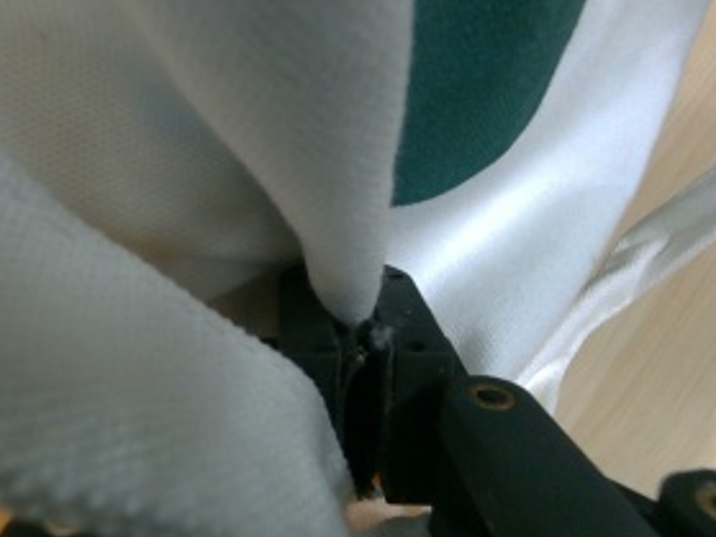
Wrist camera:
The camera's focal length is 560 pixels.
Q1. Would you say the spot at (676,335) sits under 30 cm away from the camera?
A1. yep

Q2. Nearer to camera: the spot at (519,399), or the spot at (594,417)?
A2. the spot at (519,399)

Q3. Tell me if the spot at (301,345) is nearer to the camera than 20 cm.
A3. yep

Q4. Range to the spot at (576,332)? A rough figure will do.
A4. roughly 18 cm

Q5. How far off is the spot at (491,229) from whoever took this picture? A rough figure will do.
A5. roughly 15 cm

